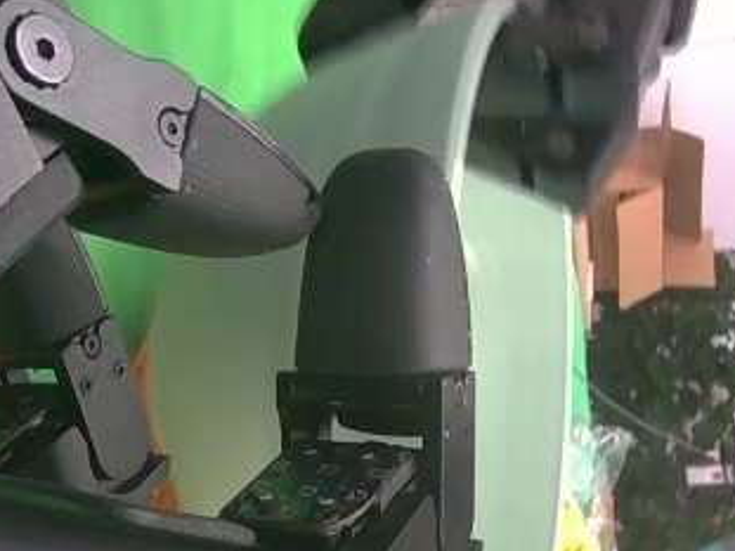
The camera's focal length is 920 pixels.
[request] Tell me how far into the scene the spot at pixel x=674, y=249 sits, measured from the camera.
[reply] approximately 2732 millimetres
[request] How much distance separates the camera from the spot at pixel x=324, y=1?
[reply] approximately 266 millimetres
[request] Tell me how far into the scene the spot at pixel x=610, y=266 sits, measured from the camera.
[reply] approximately 2656 millimetres
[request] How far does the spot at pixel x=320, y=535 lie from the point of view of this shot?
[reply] approximately 130 millimetres
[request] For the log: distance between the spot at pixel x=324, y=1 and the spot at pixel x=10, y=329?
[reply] approximately 143 millimetres
